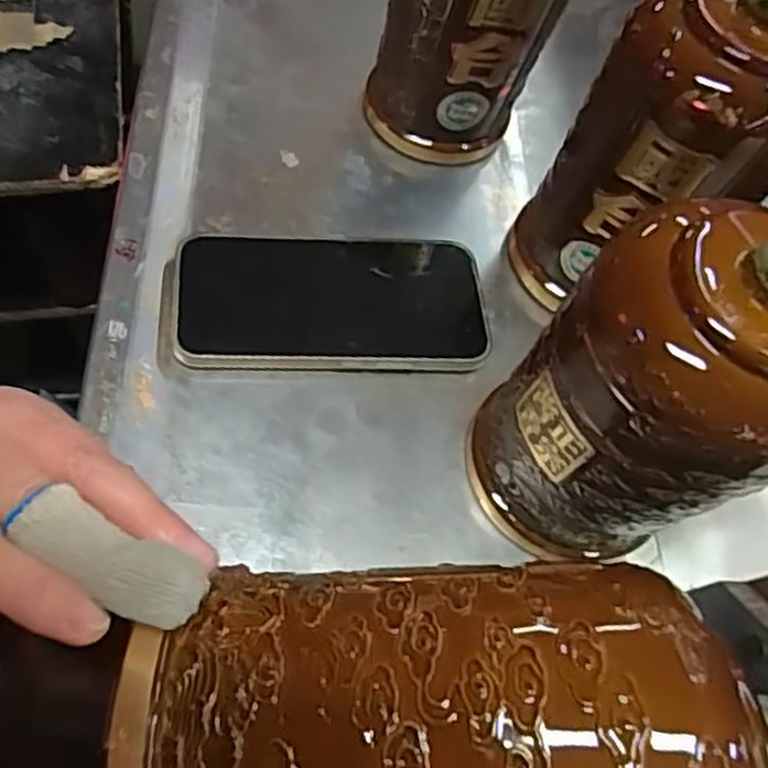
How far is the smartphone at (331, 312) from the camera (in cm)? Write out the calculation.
Opposite edges: (175, 302), (483, 308)
True span parallel to the image plane ≈ 15.8 cm
Apparent span = sqrt((483 - 175)^2 + (308 - 302)^2) = 308 px
Focal length ≈ 740 px
Distance = focal length * true span / apparent span = 740 * 15.8 / 308 = 38.0 cm
